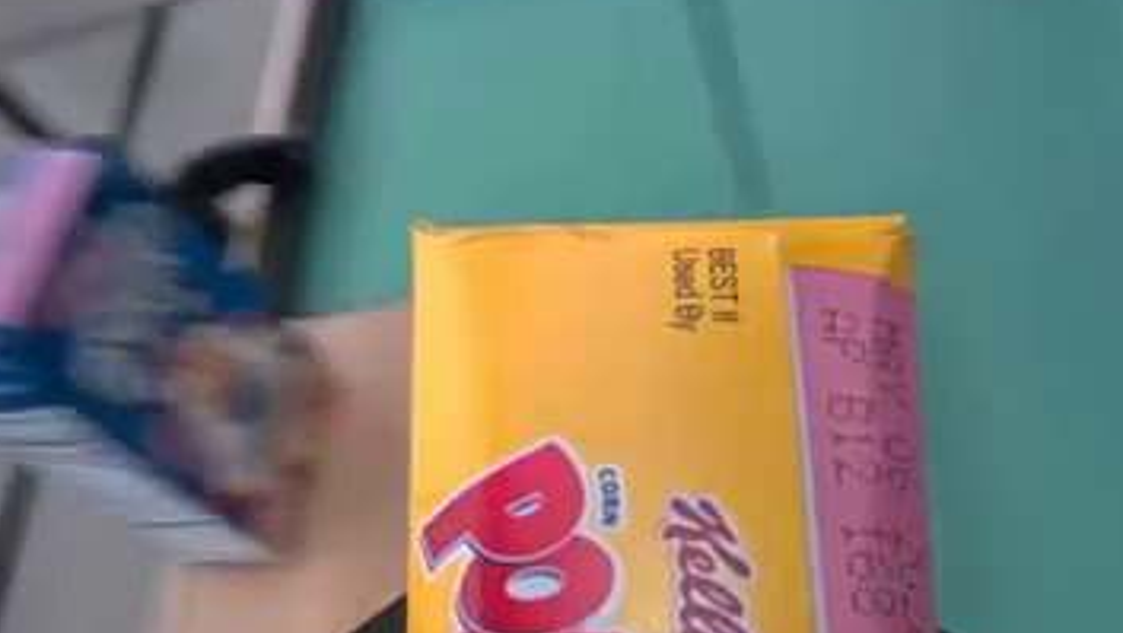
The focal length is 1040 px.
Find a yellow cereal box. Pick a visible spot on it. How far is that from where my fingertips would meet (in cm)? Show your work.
Where the fingertips would meet: pixel (638, 616), depth ≈ 11.0 cm
Yellow cereal box: pixel (631, 618), depth ≈ 6.9 cm
Forward = object depth - fingertip depth = 6.9 - 11.0 = -4.1 cm
Right of the fingertips ≈ -0.4 cm
Down from the fingertips ≈ -0.7 cm
Straight-line distance = √(forward² + right² + down²) = √((-4.1)² + (-0.4)² + (-0.7)²) = 4.2 cm
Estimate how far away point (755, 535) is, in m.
0.07
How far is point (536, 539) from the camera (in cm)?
7.2
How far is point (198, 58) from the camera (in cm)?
216.0
